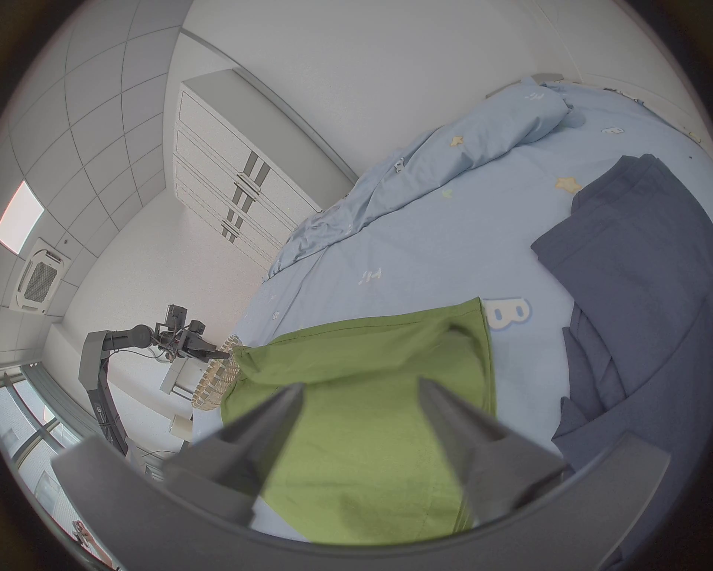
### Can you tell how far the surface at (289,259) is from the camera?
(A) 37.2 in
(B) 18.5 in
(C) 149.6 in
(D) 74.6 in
(A) 37.2 in

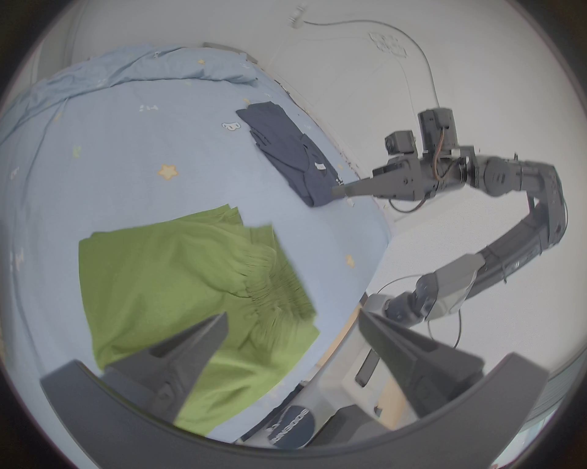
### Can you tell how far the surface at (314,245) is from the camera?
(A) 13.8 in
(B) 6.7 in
(A) 13.8 in

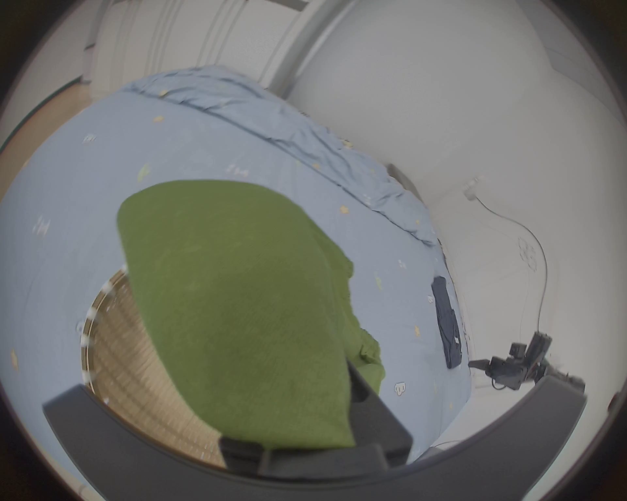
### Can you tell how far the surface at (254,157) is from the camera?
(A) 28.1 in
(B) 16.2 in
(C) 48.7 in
(B) 16.2 in

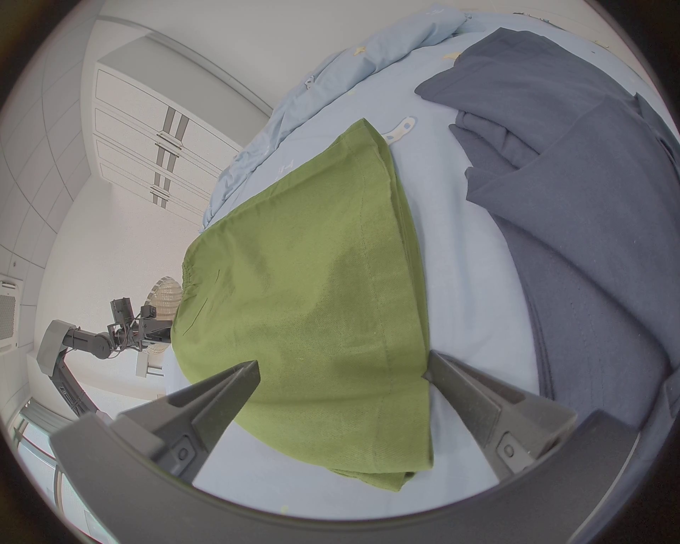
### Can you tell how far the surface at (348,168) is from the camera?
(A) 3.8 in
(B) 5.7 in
(B) 5.7 in

